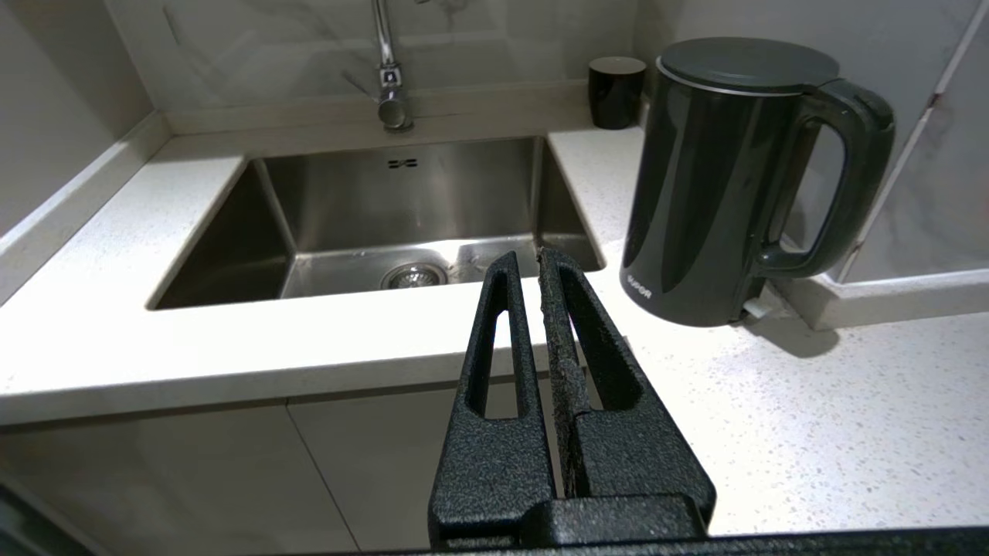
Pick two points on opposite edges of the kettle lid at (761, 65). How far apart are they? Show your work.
True size ≈ 12.6 cm
Edges: (661, 55), (837, 74)
Size in the image = √((837 − 661)² + (74 − 55)²) = 177 px
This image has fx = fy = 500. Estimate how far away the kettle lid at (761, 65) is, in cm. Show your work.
Distance = focal length × true size / size in the image = 500 × 12.6 / 177 = 35.6 cm
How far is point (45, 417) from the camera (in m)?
0.46
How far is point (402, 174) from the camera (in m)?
0.87
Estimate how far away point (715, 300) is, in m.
0.46
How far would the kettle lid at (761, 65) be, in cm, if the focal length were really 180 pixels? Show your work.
Distance = focal length × true size / size in the image = 180 × 12.6 / 177 = 12.8 cm
